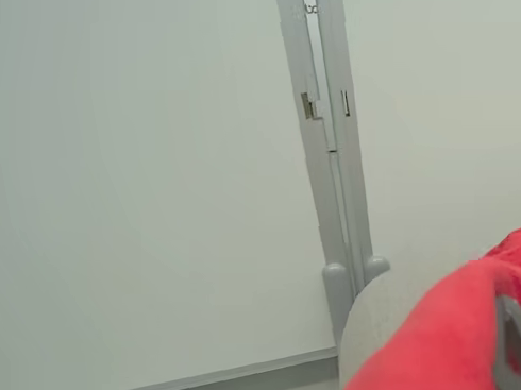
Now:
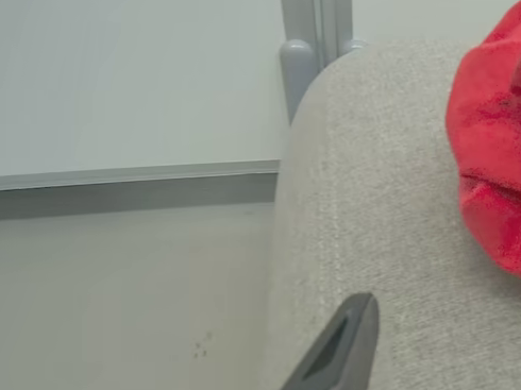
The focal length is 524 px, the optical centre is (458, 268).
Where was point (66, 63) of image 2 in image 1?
[167, 303]
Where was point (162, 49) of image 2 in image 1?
[234, 283]
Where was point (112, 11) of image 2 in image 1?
[201, 263]
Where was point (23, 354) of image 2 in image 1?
out of view
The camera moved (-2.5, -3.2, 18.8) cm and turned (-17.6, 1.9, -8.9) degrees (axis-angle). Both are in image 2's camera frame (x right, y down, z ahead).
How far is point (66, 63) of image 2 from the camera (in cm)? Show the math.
Match in image 1: (167, 303)
Lens distortion: too large to triangulate
Estimated depth ~ 55.8 cm
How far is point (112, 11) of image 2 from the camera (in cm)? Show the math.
Match in image 1: (201, 263)
Lens distortion: too large to triangulate
Estimated depth ~ 53.5 cm
